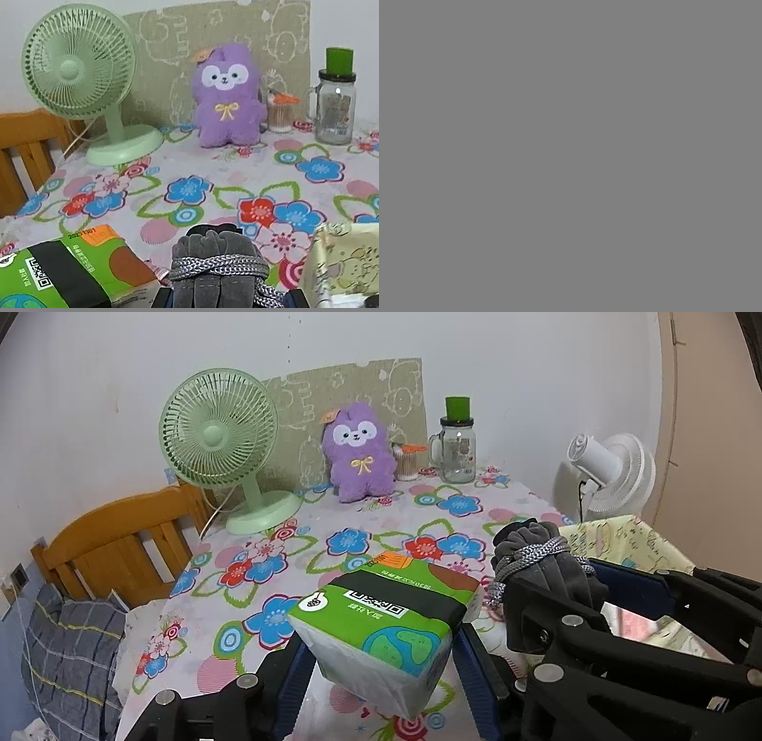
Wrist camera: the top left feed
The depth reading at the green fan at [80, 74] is 49.0 centimeters.
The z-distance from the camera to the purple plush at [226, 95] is 58.2 centimeters.
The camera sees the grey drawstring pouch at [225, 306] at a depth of 9.7 centimeters.
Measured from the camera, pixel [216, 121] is 58.5 centimeters away.
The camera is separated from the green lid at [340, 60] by 49.4 centimeters.
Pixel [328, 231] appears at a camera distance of 21.4 centimeters.
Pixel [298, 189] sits 43.8 centimeters from the camera.
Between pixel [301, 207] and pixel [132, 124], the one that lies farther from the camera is pixel [132, 124].
